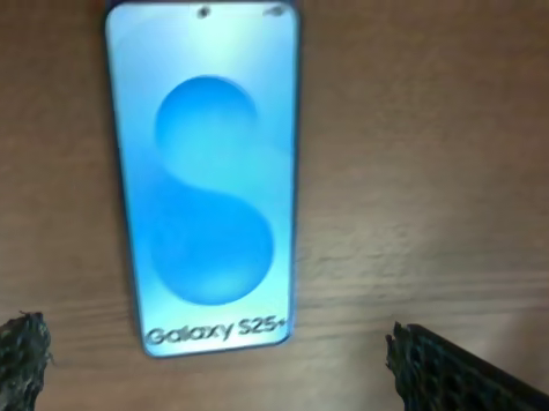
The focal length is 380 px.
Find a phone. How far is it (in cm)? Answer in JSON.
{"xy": [203, 58], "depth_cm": 14.6}
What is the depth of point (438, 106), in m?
0.177
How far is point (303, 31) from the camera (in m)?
0.157
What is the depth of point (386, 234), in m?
0.194
